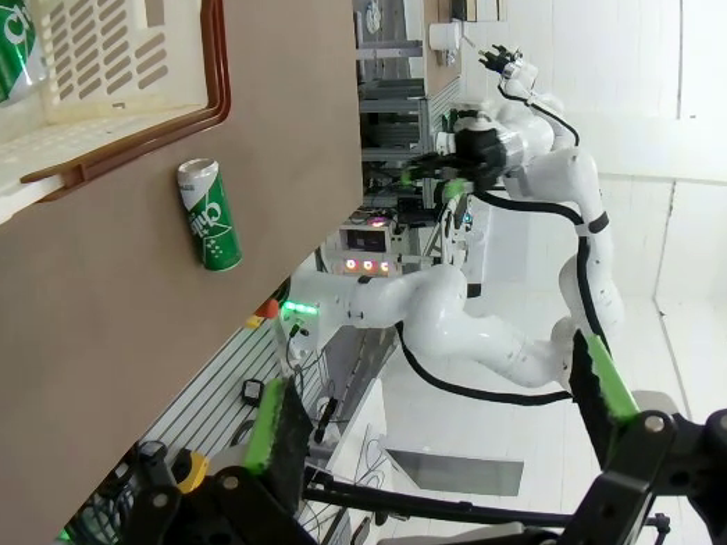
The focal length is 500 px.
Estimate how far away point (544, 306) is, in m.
4.512
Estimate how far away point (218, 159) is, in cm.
62.8
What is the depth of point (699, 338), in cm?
405.9
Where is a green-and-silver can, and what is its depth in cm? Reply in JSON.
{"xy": [200, 185], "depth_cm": 53.8}
